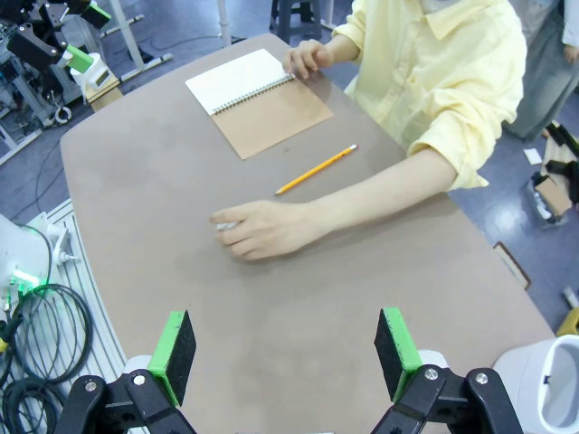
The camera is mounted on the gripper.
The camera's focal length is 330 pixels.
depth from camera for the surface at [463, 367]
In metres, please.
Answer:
0.412
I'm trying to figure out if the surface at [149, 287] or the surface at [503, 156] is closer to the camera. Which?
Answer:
surface at [149, 287]
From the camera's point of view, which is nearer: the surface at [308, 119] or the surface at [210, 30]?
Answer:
surface at [308, 119]
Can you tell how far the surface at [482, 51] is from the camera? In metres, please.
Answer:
0.420
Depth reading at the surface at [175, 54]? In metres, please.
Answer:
2.185
